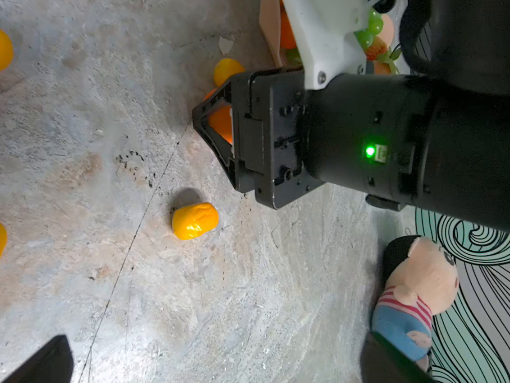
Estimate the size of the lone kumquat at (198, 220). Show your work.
Actual size ≈ 3.6 cm
Edge pixels: (171, 225), (218, 217)
Size in pixels = √((218 − 171)² + (225 − 217)²) = 48 px
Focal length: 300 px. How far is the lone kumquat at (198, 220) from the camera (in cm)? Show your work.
Depth = focal length × actual size ÷ size in pixels = 300 × 3.6 ÷ 48 = 22.5 cm
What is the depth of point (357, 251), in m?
0.438
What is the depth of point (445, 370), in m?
0.636
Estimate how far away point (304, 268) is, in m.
0.341
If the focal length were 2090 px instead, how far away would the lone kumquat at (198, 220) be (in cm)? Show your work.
Depth = focal length × actual size ÷ size in pixels = 2090 × 3.6 ÷ 48 = 156.8 cm
